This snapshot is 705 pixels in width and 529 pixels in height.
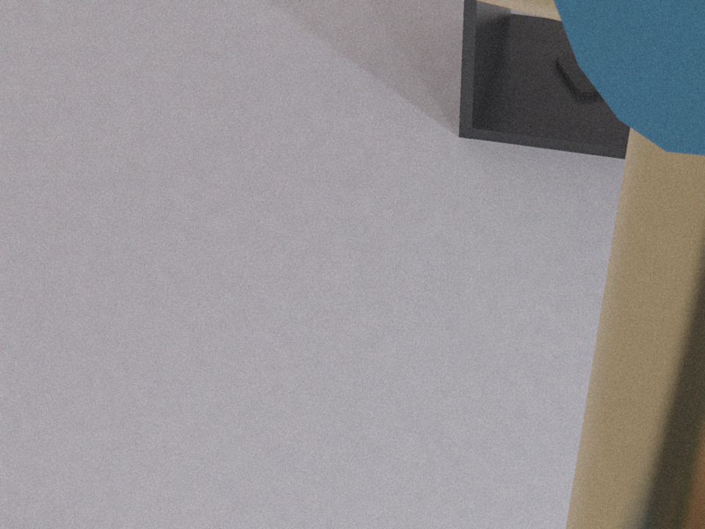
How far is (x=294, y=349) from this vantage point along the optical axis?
260.6 centimetres

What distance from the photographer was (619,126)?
9.465ft

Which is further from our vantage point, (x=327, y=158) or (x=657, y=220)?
(x=327, y=158)

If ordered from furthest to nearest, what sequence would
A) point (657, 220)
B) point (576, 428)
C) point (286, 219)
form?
point (286, 219) → point (576, 428) → point (657, 220)

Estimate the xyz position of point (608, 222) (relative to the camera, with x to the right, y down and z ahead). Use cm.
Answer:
(25.6, -4.1, 277.1)

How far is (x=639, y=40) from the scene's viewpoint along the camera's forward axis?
2.595 feet

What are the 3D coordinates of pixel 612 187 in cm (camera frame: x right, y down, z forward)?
(26.5, -7.8, 282.0)

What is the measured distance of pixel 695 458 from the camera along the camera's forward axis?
89.1 centimetres

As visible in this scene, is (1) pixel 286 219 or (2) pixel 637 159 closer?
(2) pixel 637 159

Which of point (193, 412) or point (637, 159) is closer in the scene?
point (637, 159)

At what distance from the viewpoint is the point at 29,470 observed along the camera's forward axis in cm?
246.6

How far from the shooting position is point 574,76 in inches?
115.89

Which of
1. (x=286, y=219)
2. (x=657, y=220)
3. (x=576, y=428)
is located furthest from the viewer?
(x=286, y=219)

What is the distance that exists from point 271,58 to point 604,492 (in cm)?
211.3

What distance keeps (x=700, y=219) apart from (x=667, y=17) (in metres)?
0.079

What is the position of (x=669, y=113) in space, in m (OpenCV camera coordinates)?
(0.091, -0.043, 0.792)

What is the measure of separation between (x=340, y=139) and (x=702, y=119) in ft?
6.914

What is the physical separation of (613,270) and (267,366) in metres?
1.718

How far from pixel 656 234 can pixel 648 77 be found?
6.8 cm

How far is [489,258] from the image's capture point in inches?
107.15

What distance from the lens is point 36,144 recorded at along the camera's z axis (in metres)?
2.872

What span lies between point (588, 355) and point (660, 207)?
1.772 metres

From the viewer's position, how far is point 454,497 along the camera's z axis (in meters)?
2.443
